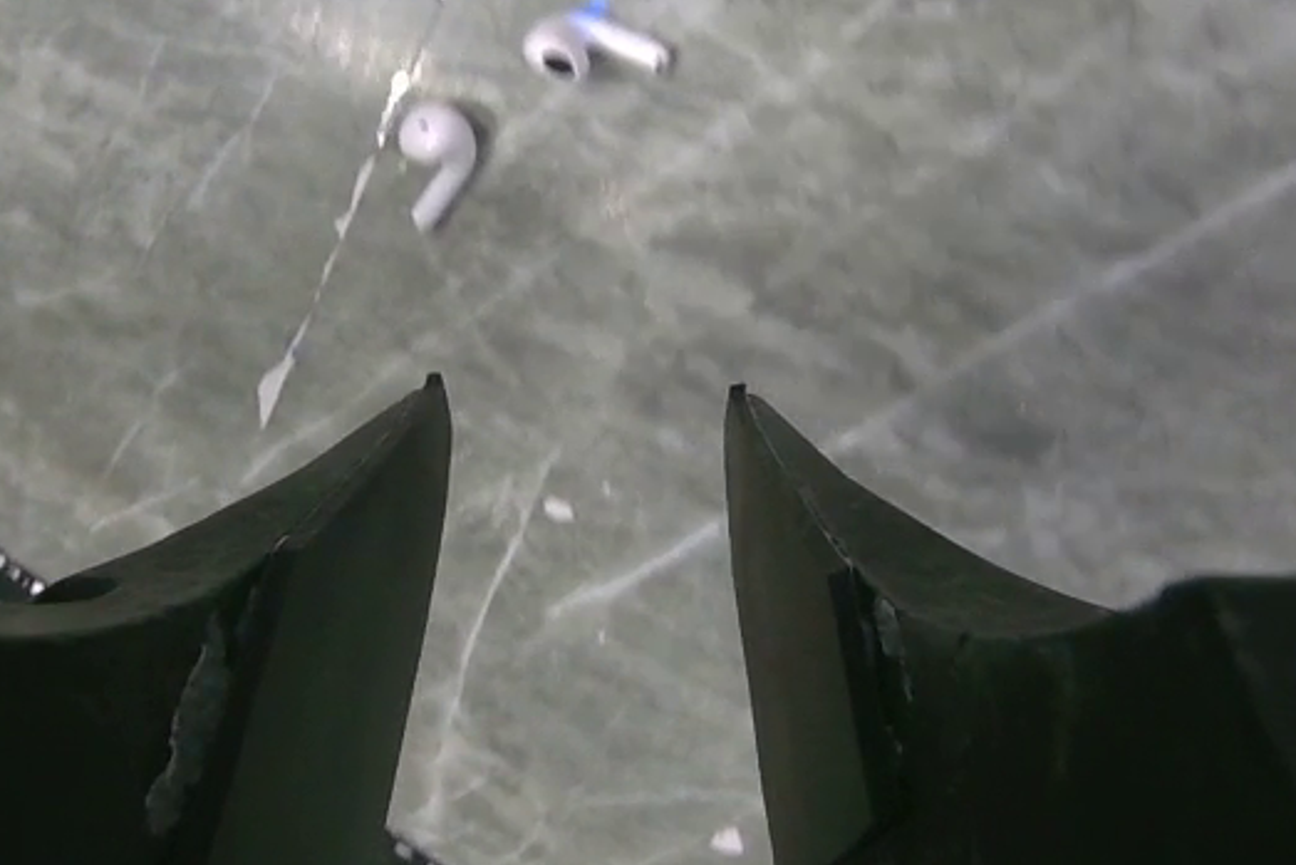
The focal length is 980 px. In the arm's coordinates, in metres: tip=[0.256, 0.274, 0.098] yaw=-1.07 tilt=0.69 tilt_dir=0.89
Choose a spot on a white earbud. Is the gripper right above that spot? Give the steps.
White earbud: pixel (437, 137)
Spot straight below the gripper: (707, 287)
Error right in the picture ~ -0.061 m
Error up in the picture ~ 0.034 m
Picture right, in the arm's axes = (cos(yaw), sin(yaw)) = (cos(-1.07), sin(-1.07)) = (0.480, -0.877)
Picture up, in the arm's axes = (-sin(yaw), cos(yaw)) = (0.877, 0.480)
Move = error right * picture right + error up * picture up = -0.061 * (0.480, -0.877) + 0.034 * (0.877, 0.480) = (0.001, 0.070) m
Target = tip + move = (0.256, 0.274) + (0.001, 0.070) = (0.257, 0.344) m
Distance to move = sqrt(0.001**2 + 0.070**2) = 0.070 m
Lined up (within 0.02 m)? 0.070 >= 0.02, so no
